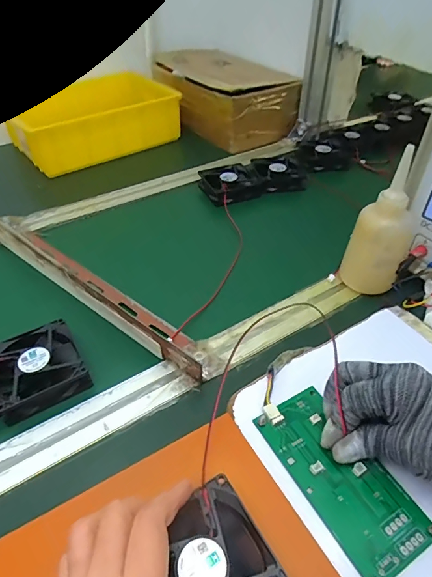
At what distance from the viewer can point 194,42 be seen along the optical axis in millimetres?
955

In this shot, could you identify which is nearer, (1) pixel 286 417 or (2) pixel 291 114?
(1) pixel 286 417

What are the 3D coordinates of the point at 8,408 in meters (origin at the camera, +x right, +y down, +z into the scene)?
(-0.176, 0.102, 0.338)

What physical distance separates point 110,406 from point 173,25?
3.139 feet

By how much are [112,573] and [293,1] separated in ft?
2.700

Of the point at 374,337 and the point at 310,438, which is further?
the point at 374,337

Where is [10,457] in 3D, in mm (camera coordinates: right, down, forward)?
(-168, 139, 326)

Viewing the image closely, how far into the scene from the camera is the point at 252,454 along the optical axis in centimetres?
30.9

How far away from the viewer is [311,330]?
1.384 ft

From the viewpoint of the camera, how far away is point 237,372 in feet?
1.282

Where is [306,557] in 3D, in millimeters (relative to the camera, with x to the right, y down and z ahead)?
(59, 176, 260)

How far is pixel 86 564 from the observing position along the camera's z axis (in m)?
0.215

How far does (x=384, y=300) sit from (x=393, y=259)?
0.176 feet

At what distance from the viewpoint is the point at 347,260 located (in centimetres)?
46.4

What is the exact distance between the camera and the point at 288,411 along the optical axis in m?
0.336

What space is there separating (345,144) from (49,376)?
63.6 centimetres

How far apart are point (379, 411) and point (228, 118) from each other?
592 millimetres

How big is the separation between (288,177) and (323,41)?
236 mm

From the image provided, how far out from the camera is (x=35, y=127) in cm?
62.6

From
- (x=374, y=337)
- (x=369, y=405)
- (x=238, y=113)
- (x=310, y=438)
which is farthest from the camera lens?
(x=238, y=113)

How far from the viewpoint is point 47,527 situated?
0.934 ft

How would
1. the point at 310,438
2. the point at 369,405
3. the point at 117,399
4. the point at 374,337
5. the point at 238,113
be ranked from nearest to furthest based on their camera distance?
the point at 369,405 < the point at 310,438 < the point at 117,399 < the point at 374,337 < the point at 238,113

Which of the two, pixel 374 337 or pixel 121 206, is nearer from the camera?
pixel 374 337
